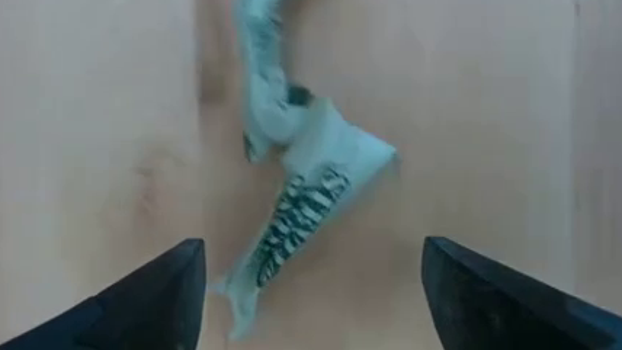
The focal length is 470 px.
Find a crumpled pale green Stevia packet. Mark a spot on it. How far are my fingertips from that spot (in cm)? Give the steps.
Where the fingertips would meet: pixel (319, 260), depth ≈ 11.0 cm
Crumpled pale green Stevia packet: pixel (294, 173), depth ≈ 10.9 cm
Forward = object depth - fingertip depth = 10.9 - 11.0 = -0.1 cm
Right of the fingertips ≈ -0.6 cm
Down from the fingertips ≈ -2.0 cm
Total distance = sqrt(forward^2 + right^2 + down^2) = sqrt((-0.1)^2 + (-0.6)^2 + (-2.0)^2) = 2.1 cm
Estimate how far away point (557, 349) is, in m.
0.063
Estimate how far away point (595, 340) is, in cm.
6.0
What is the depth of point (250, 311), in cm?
12.2
